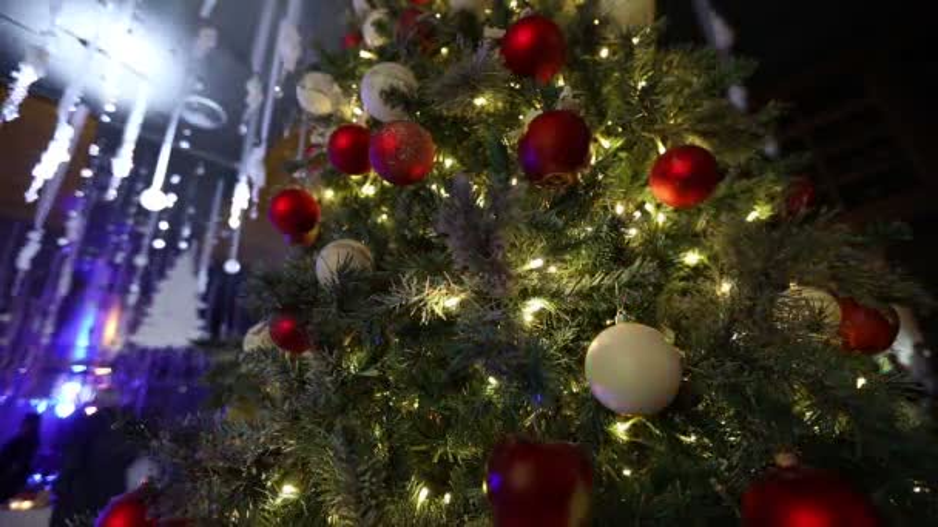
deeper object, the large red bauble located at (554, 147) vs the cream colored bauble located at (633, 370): the large red bauble
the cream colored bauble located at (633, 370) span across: 8.2 centimeters
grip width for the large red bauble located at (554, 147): 7.8 centimeters
